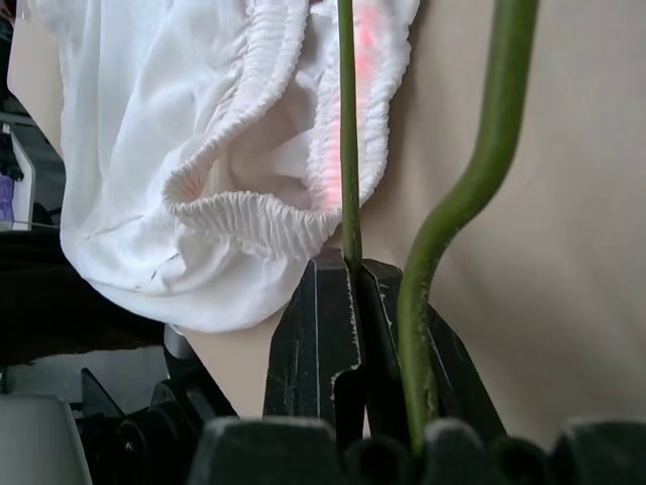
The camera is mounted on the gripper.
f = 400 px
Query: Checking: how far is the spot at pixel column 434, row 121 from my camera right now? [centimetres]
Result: 12.0 cm
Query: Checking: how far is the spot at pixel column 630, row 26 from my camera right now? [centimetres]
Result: 9.3 cm
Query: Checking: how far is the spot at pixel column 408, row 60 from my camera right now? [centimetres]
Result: 11.9 cm
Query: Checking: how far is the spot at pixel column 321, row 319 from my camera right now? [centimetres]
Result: 6.3 cm
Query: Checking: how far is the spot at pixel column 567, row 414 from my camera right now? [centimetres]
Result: 10.2 cm
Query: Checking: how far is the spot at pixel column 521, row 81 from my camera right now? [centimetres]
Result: 6.0 cm
